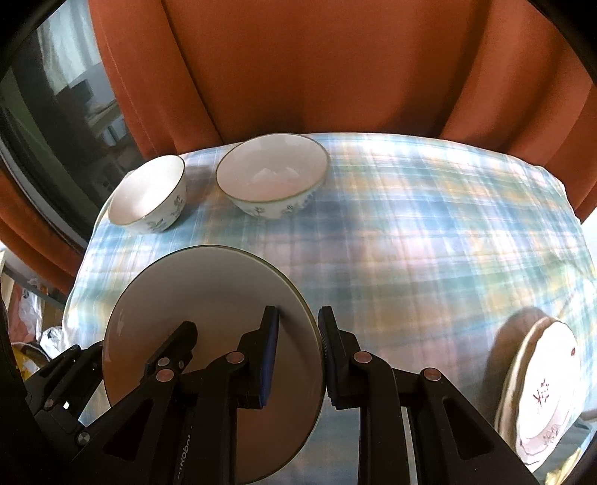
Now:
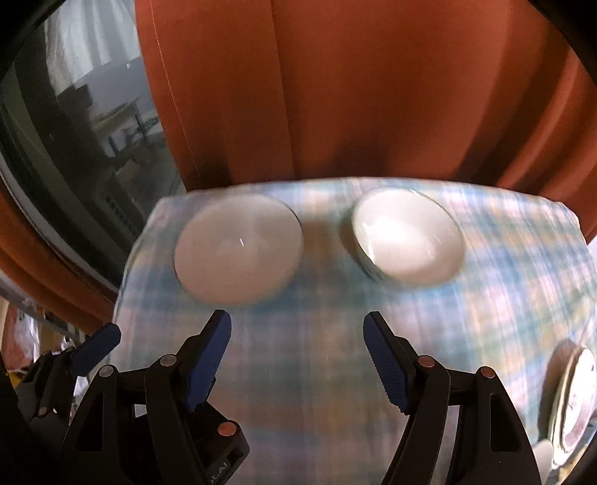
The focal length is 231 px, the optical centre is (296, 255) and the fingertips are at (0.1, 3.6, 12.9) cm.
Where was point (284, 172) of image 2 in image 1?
[210, 141]
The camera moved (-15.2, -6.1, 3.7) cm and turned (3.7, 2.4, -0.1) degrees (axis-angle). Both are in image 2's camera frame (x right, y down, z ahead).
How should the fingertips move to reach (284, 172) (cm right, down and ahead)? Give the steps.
In image 1: (210, 141)
Lens distortion: too large to triangulate
Depth by eye ≈ 33.6 cm
Right of the camera ≈ -1.9 cm
Down from the camera ≈ -12.8 cm
From the fingertips = (right, down, depth) - fingertips = (-1.9, -12.8, 33.6) - (0.1, 3.6, 12.9) = (-2.0, -16.4, 20.7) cm
If I closed now, would that point be between the fingertips? no
